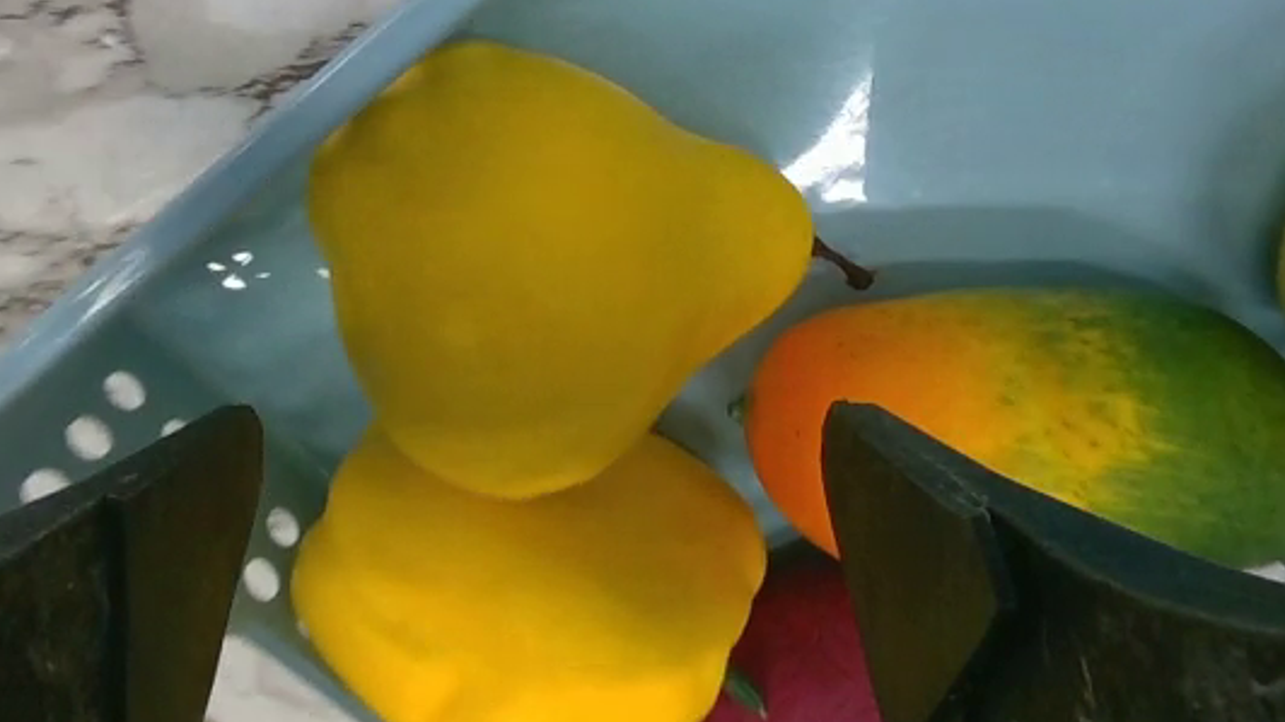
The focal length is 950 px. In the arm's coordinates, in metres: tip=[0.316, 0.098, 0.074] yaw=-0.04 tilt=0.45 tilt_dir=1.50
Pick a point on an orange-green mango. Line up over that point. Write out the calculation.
Orange-green mango: pixel (1136, 406)
Where the gripper would land: (540, 420)
Offset right in the image ~ 0.106 m
Offset up in the image ~ -0.008 m
Image right, in the arm's axes = (cos(yaw), sin(yaw)) = (cos(-0.04), sin(-0.04)) = (0.999, -0.040)
Image up, in the arm's axes = (-sin(yaw), cos(yaw)) = (0.040, 0.999)
Move = offset right * image right + offset up * image up = 0.106 * (0.999, -0.040) + (-0.008) * (0.040, 0.999) = (0.106, -0.012) m
Goal = tip + move = (0.316, 0.098) + (0.106, -0.012) = (0.422, 0.086) m
Distance to move = sqrt(0.106**2 + (-0.012)**2) = 0.107 m
Lined up to begin with (within 0.02 m)? 0.107 >= 0.02, so no
